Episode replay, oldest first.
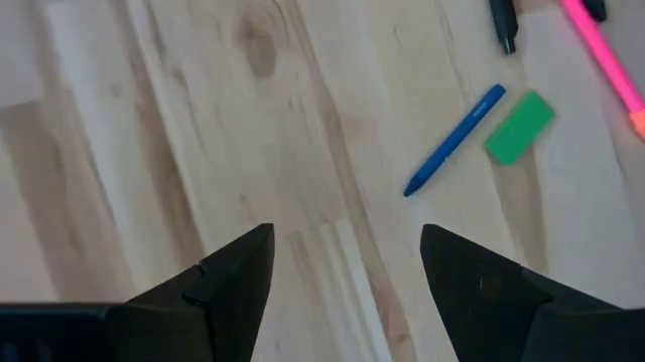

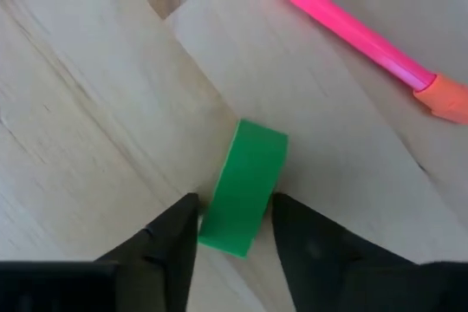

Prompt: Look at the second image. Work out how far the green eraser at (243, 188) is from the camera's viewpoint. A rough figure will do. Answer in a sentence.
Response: It's 85 millimetres away.

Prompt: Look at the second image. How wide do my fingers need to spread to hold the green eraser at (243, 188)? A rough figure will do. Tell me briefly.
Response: Around 17 millimetres, I'd say.

